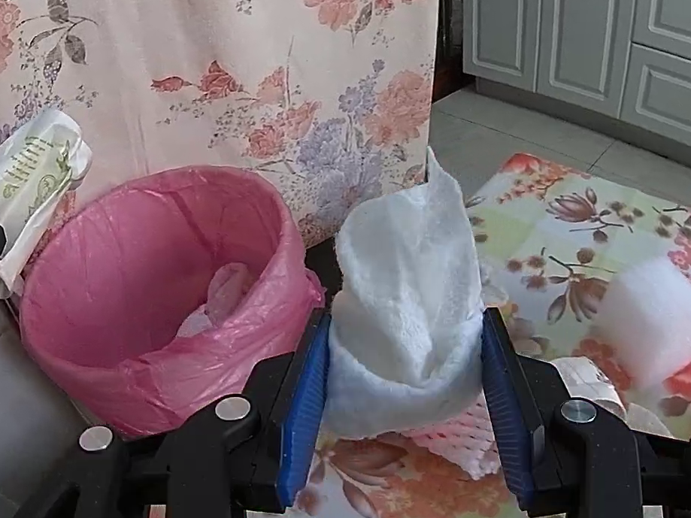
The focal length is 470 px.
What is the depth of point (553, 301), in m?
0.348
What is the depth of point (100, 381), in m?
0.215
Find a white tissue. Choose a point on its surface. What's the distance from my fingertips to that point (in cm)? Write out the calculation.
Where the fingertips would meet: pixel (407, 338), depth ~ 12.9 cm
White tissue: pixel (407, 315), depth ~ 10.6 cm
Forward = object depth - fingertip depth = 10.6 - 12.9 = -2.3 cm
Right of the fingertips ~ 0.0 cm
Down from the fingertips ~ -1.2 cm
Total distance = sqrt(forward**2 + right**2 + down**2) = sqrt((-2.3)**2 + 0.0**2 + (-1.2)**2) = 2.6 cm
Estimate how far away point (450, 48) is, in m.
2.177
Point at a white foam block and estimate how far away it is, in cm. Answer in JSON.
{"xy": [653, 315], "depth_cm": 25.6}
